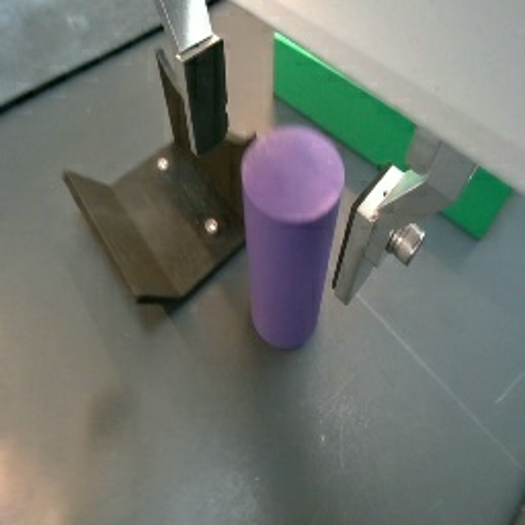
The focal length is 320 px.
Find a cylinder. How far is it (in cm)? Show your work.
Location: (292, 175)
Opposite edges: (247, 236), (331, 236)
Span in the image = 331 - 247 = 84 px
Real span ~ 4.2 cm
Depth = focal length * real span / span in the image = 320 * 4.2 / 84 = 16.0 cm
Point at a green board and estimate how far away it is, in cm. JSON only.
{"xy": [337, 105], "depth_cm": 29.8}
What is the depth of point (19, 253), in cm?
26.8
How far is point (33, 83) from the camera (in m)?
0.365
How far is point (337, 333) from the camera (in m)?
0.226
